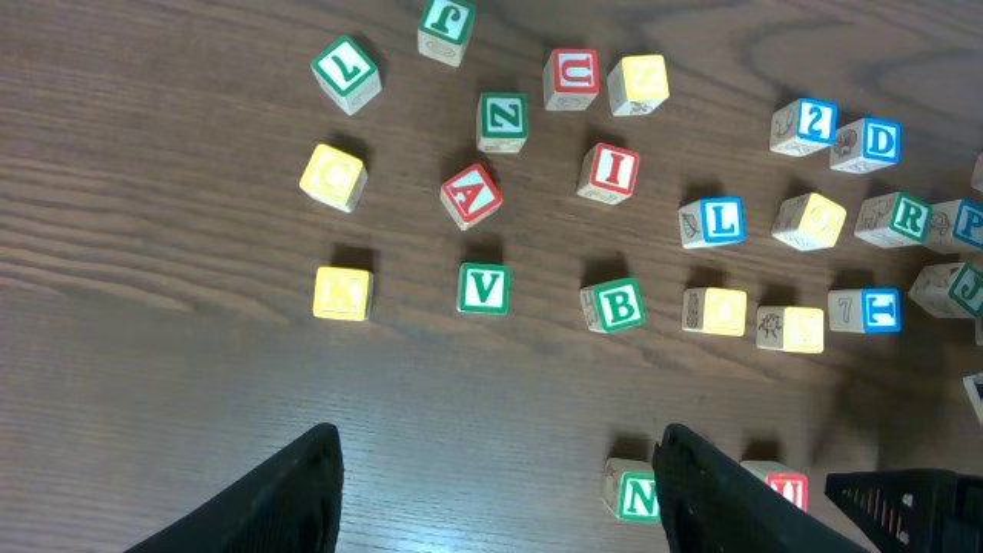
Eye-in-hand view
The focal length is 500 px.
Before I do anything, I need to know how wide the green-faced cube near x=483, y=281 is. 3.1 cm
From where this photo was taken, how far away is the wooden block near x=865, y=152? 35.1 cm
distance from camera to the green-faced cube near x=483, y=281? 31.0 cm
